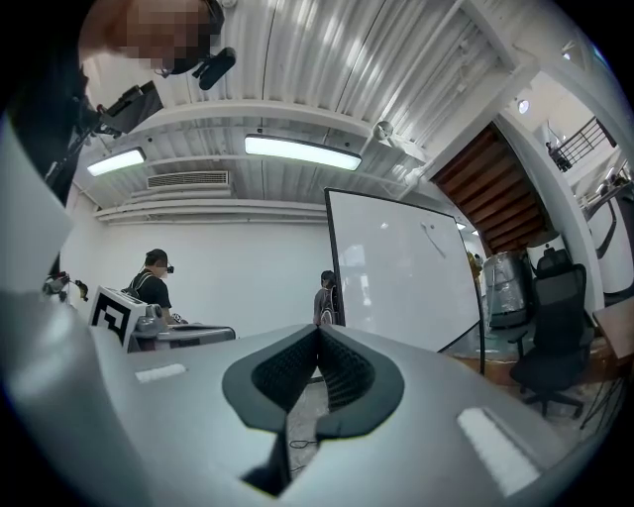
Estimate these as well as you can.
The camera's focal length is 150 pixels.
The surface at 269,177 lies at roughly two hundred two centimetres from the camera.
From the viewpoint of this photo, the surface at 324,207 is two hundred twenty-eight centimetres away.
From the lens, the surface at 351,177 is about two hundred sixteen centimetres away.
